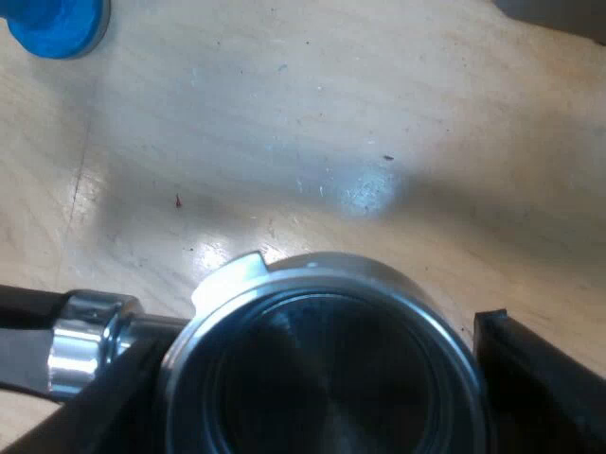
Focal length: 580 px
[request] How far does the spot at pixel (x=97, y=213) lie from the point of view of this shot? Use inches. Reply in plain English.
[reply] Somewhere near 11.3 in.
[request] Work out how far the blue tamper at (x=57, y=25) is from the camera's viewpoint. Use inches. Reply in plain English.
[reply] It's 10.2 in away.
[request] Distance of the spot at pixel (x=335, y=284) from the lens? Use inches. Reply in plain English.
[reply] It's 4.0 in away.
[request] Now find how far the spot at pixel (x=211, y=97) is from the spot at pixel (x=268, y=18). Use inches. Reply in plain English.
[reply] 1.7 in
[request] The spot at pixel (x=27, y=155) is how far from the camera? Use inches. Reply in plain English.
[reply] Estimated at 11.5 in.
